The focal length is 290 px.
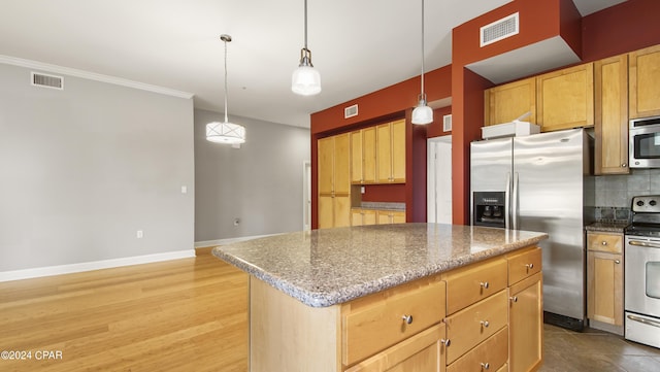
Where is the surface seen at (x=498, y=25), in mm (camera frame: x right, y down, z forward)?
(1541, -1470, 2639)

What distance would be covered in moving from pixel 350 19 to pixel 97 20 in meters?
2.49

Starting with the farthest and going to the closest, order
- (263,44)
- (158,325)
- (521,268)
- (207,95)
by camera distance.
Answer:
1. (207,95)
2. (263,44)
3. (158,325)
4. (521,268)

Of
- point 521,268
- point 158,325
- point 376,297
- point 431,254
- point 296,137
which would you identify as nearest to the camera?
point 376,297

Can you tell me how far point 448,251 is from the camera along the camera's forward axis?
129 cm

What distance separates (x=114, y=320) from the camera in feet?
8.64

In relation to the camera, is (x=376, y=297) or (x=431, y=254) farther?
(x=431, y=254)

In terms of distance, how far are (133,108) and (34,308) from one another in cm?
300

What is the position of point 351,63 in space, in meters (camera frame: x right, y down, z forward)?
(0.28, -1.60, 3.78)

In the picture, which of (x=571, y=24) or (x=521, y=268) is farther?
(x=571, y=24)

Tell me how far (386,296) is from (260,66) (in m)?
3.74

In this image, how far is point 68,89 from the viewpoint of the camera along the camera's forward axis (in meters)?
4.13

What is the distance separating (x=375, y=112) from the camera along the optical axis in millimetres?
4801

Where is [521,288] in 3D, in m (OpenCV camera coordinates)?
(1.07, 0.57, 1.62)

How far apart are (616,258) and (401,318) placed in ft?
8.17

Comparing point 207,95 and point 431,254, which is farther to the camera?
point 207,95

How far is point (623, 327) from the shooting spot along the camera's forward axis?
2.34 m

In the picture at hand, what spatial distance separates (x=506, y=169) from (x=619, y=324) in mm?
1492

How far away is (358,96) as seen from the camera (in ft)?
16.6

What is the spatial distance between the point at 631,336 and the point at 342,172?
4095 mm

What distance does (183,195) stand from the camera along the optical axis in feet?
16.6

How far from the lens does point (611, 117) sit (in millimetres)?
2520

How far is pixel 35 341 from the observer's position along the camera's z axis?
226 cm
